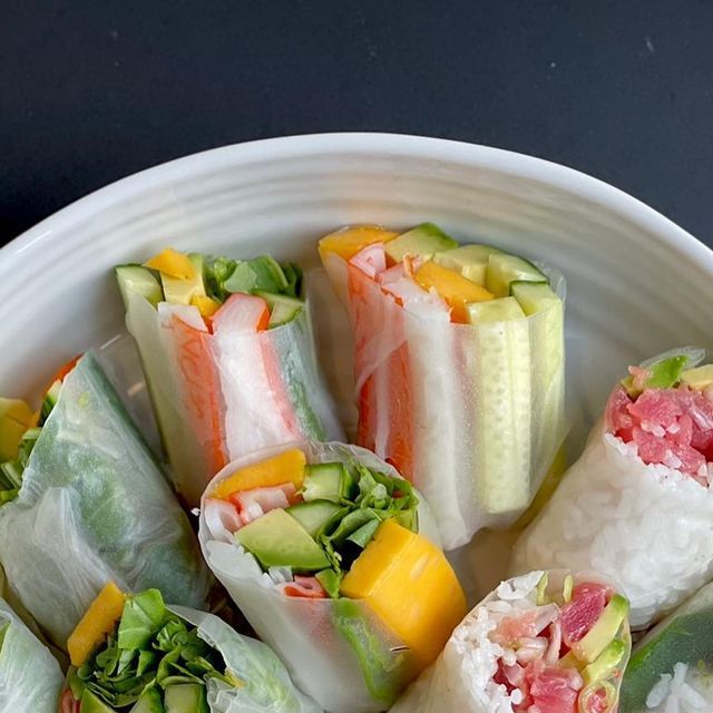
Teleop here, how wide is the yellow mango piece located at (x=408, y=588) so I can set the jaws? No need to be exact. Answer in a sentence.
A gripper closing on the yellow mango piece located at (x=408, y=588) needs an opening of about 2 centimetres.
How wide is the sliced avocado located at (x=282, y=543) where the fingers would close on it? No need to be exact. Answer in a sentence.
The width across the sliced avocado located at (x=282, y=543) works out to 1 centimetre.
I want to know how far the cucumber slice located at (x=501, y=413) is from the camera. No need to be exact. Answer in a sentence.
The camera sees the cucumber slice located at (x=501, y=413) at a depth of 36 centimetres.
Judging by the image, how wide do you think the spring roll located at (x=455, y=368) is? No need to be exact. Answer in a sentence.
In reality, the spring roll located at (x=455, y=368) is 5 centimetres wide.
What's the biggest dimension of the spring roll located at (x=455, y=368)? No need to be exact. Answer in a sentence.
Based on the photo, the length of the spring roll located at (x=455, y=368) is estimated at 7 centimetres.
